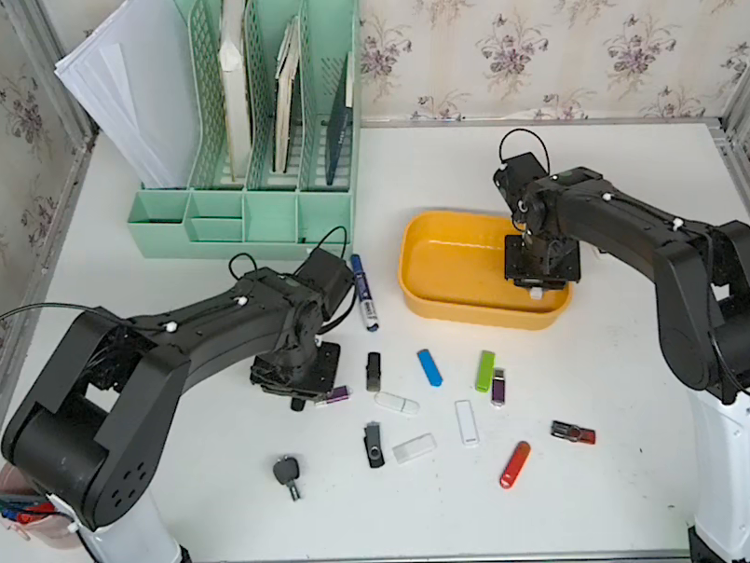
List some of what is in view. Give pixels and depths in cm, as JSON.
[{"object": "red black swivel usb drive", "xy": [557, 429], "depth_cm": 87.6}, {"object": "dark pen in organizer", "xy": [330, 171], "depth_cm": 112.2}, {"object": "green mesh file organizer", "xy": [274, 80], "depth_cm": 100.0}, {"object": "white book in organizer", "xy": [237, 87], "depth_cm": 98.0}, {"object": "black round key usb", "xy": [285, 471], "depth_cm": 81.9}, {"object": "blue usb drive", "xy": [425, 356], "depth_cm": 94.6}]
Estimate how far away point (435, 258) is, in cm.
104.9
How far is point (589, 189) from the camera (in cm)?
74.2
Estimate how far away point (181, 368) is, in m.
0.478
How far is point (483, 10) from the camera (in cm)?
111.1
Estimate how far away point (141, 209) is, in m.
1.029
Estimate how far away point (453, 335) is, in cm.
96.8
